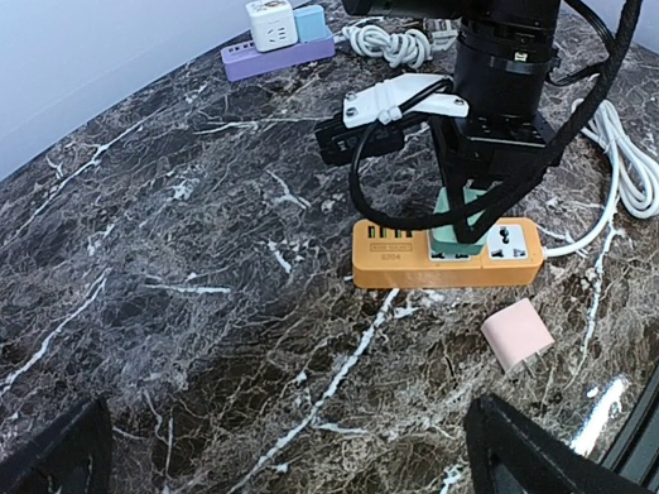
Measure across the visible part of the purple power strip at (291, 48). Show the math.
Real span ~ 15.3 cm
Edge pixels: (224, 65), (332, 38)
Apparent span = sqrt((332 - 224)**2 + (65 - 38)**2) = 111 px
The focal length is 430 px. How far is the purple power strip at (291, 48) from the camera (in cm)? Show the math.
Depth = focal length * real span / apparent span = 430 * 15.3 / 111 = 59.3 cm
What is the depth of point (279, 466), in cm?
26.6
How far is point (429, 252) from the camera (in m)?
0.329
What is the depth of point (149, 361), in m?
0.335
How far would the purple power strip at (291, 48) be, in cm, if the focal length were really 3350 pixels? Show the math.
Depth = focal length * real span / apparent span = 3350 * 15.3 / 111 = 461.8 cm
